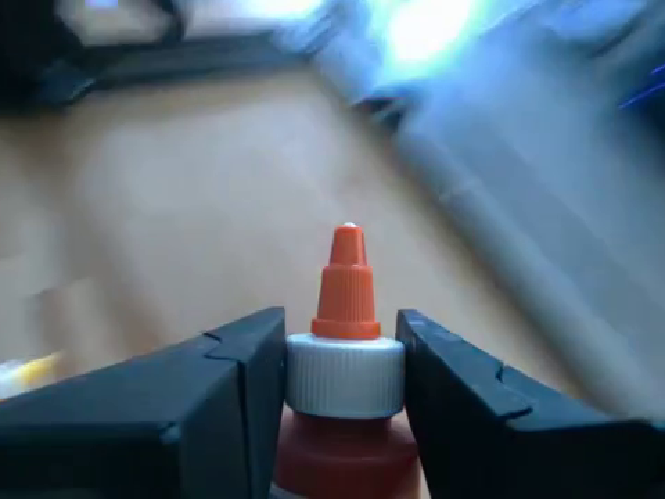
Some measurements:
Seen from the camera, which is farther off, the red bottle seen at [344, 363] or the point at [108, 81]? the point at [108, 81]
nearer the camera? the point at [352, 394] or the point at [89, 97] the point at [352, 394]
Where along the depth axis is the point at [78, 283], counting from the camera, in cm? 35.7 cm
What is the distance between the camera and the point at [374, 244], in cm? 47.9 cm
